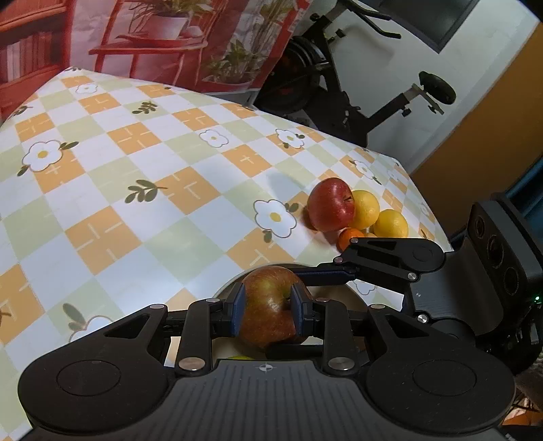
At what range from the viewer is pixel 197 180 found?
0.277 meters

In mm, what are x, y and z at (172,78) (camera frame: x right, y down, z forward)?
(-336, -541, 748)

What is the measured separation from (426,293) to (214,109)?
0.394 m

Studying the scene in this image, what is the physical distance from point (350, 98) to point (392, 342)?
5.104 ft

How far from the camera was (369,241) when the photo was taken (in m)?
0.208

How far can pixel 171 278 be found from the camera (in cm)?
20.1

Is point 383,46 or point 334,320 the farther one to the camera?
point 383,46

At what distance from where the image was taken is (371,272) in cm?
18.5

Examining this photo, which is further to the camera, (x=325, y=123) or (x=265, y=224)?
(x=325, y=123)

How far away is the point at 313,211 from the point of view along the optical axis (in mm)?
293

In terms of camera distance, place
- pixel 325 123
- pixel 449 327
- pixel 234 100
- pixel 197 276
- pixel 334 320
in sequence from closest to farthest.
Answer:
pixel 334 320, pixel 449 327, pixel 197 276, pixel 234 100, pixel 325 123

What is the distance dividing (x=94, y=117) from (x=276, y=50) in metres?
1.082

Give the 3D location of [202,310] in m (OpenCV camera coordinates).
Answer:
(-0.026, 0.033, 0.098)

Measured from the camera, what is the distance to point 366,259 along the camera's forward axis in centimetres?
19.2

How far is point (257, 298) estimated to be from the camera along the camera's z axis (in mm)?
155

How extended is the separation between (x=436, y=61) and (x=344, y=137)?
0.739 meters

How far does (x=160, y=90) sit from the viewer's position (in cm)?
35.9

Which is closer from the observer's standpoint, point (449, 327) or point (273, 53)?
point (449, 327)

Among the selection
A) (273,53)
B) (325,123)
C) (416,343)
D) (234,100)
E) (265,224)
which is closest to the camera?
(416,343)

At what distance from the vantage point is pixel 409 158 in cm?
129.2

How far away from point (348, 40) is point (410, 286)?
1.557m

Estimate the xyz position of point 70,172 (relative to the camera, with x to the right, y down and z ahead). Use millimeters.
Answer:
(-207, -60, 204)

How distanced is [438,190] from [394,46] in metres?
0.900
